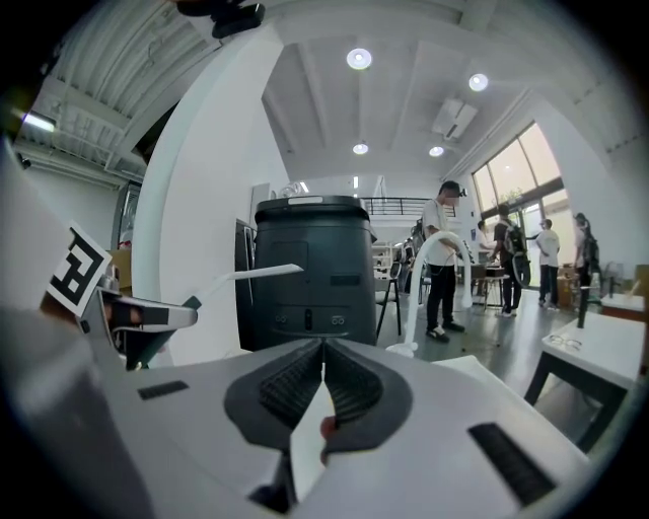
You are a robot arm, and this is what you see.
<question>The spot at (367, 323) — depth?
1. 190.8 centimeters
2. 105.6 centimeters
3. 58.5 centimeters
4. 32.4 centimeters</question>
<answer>3</answer>
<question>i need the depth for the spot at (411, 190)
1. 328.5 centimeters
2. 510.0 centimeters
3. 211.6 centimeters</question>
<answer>2</answer>
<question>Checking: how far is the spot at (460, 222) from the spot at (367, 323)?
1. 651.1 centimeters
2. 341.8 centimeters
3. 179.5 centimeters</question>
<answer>1</answer>
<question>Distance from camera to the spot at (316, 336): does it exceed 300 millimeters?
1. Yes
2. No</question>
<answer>1</answer>
